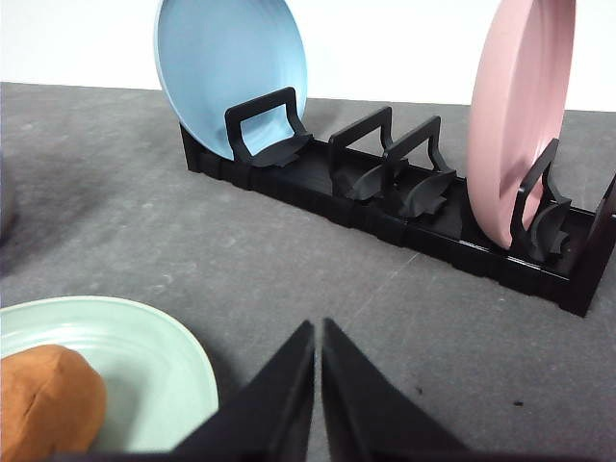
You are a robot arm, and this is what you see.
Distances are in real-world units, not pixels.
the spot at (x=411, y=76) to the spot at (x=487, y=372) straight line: 0.52m.
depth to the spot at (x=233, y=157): 0.45m.
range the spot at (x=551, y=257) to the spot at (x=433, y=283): 0.09m.
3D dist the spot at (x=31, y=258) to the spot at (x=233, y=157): 0.20m.
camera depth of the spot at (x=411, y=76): 0.67m.
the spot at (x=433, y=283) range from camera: 0.33m.
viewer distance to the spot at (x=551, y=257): 0.33m.
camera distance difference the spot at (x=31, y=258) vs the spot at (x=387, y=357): 0.09m.
